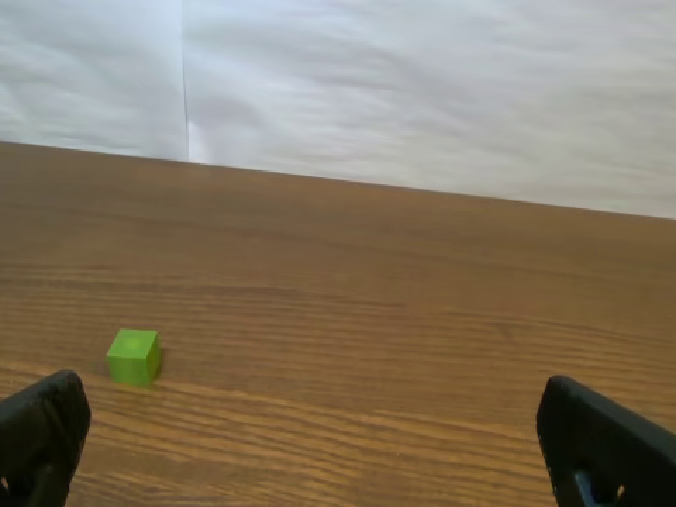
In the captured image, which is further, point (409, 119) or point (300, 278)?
point (409, 119)

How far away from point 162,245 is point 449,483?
0.33 meters

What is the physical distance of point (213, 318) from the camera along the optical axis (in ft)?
1.22

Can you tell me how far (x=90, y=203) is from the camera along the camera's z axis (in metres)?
0.51

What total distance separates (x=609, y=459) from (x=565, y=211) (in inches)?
23.97

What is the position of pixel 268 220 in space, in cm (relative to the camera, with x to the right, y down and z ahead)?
(-8.0, -3.7, 52.0)

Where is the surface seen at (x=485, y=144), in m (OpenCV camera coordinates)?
(0.186, -0.139, 0.599)

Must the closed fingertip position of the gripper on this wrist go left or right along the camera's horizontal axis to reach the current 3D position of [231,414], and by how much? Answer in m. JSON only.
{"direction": "left", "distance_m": 0.064}

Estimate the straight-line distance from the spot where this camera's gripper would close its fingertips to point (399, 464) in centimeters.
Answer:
21.0

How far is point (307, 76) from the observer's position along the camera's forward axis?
1.860ft

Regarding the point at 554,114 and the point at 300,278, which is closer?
the point at 300,278

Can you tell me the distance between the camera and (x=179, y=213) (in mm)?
510

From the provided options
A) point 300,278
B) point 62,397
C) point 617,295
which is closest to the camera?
point 62,397

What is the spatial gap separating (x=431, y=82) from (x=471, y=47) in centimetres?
5.6

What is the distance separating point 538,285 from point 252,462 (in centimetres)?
33.3

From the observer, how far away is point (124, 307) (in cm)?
37.0

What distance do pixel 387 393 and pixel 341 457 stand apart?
63 mm

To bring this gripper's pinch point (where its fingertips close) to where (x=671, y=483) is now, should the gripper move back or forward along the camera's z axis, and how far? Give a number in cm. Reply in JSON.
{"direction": "back", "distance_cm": 3.2}

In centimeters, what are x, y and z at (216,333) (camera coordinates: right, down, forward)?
(-9.6, 6.3, 35.8)

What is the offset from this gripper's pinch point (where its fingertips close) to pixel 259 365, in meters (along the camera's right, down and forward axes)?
(-0.052, 0.051, 0.236)

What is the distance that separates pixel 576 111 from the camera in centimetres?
57.2

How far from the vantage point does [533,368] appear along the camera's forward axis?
1.209 feet

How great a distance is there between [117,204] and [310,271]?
0.25 m

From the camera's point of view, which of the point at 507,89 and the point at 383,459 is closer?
the point at 383,459

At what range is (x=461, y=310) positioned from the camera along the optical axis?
0.42 metres

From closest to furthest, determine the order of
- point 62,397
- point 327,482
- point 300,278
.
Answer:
point 62,397 → point 327,482 → point 300,278

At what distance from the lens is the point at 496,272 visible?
18.94 inches
